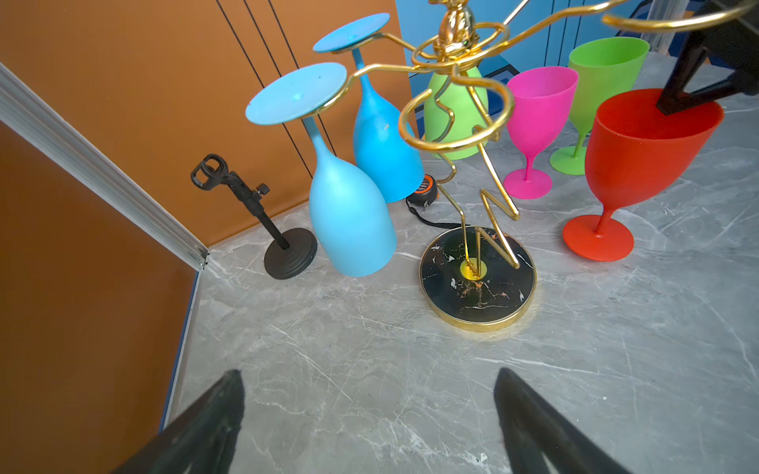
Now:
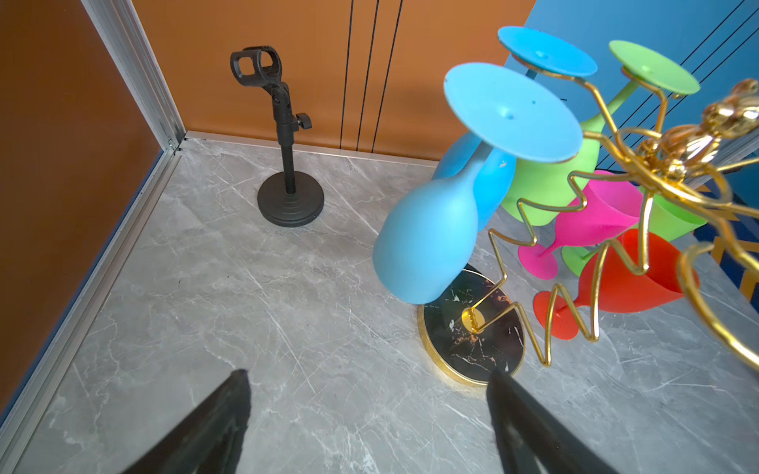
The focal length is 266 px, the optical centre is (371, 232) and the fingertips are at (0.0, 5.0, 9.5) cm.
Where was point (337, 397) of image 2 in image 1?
[371, 395]
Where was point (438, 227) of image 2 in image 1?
[330, 201]
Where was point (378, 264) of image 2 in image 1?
[332, 258]
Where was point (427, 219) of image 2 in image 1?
[320, 201]
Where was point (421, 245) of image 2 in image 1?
[332, 221]
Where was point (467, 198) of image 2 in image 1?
[333, 166]
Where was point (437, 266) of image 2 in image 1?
[357, 232]
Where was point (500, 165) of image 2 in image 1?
[384, 128]
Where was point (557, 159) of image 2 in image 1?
[325, 98]
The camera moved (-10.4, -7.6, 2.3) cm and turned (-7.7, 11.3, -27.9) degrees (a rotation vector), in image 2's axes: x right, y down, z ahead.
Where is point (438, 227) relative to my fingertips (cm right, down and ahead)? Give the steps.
Match in image 1: (330, 201)
Lens distortion: small
Corrected for the turn = (330, 201) rotated by (7.7, -11.3, 27.9) degrees = (304, 133)
Shift in x = 304 - 438 = -134 px
Pixels from centre = 304 - 371 = -67 px
Depth = (focal length * move right - pixels from centre * move ahead) / shift = (266 * (-10.4) - (-67) * 2.3) / (-134) = (-2766.4 - (-154.1)) / (-134) = -2612.3 / (-134) = 19.5 cm
Right of the camera = (x - centre x) * depth / focal length = (438 - 371) * 19.5 / 266 = 4.9 cm
Down from the camera = (y - centre y) * depth / focal length = (227 - 232) * 19.5 / 266 = -0.4 cm
Offset = (right, down, depth) - fingertips = (4.9, -0.4, 19.5) - (0.0, 5.0, 9.5) = (4.9, -5.4, 10.0) cm
Would closing now pinch that exact spot? no
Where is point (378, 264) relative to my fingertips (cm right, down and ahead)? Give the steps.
Match in image 1: (332, 258)
Lens distortion: small
Corrected for the turn = (332, 258) rotated by (7.7, -11.3, 27.9) degrees = (279, 188)
Shift in x = 279 - 378 = -99 px
Pixels from centre = 279 - 371 = -92 px
Depth = (focal length * move right - pixels from centre * move ahead) / shift = (266 * (-10.4) - (-92) * 2.3) / (-99) = (-2766.4 - (-211.6)) / (-99) = -2554.8 / (-99) = 25.8 cm
Right of the camera ~ 0.6 cm
Down from the camera ~ 2.9 cm
Offset = (right, down, depth) - fingertips = (0.6, 2.9, 25.8) - (0.0, 5.0, 9.5) = (0.6, -2.1, 16.3) cm
Would closing now pinch that exact spot? no
